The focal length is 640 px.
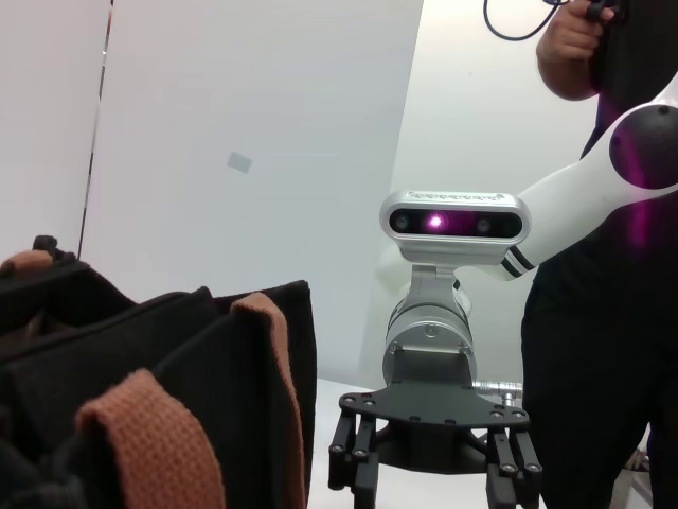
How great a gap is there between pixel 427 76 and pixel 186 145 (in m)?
1.047

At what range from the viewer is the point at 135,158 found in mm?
821

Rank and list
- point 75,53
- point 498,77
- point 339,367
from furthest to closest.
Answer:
point 498,77 → point 339,367 → point 75,53

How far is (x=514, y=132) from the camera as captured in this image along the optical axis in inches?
67.02

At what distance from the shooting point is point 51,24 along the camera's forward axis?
0.688 m

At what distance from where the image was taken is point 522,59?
66.14 inches

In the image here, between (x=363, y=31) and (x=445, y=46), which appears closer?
(x=363, y=31)

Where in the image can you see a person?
(598, 275)

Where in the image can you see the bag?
[212,402]

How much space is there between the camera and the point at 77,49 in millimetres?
744

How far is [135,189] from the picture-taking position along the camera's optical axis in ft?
2.716

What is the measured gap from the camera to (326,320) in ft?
2.793

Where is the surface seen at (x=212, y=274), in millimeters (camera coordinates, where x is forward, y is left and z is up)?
(843, 156, -22)

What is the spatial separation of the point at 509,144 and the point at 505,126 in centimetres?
4.8

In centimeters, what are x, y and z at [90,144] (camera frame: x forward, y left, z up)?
(81.2, 30.1, 14.1)

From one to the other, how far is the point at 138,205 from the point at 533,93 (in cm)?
120.6

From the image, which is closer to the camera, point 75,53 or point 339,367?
point 75,53

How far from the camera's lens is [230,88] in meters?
0.806

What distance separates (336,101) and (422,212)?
1.441 feet
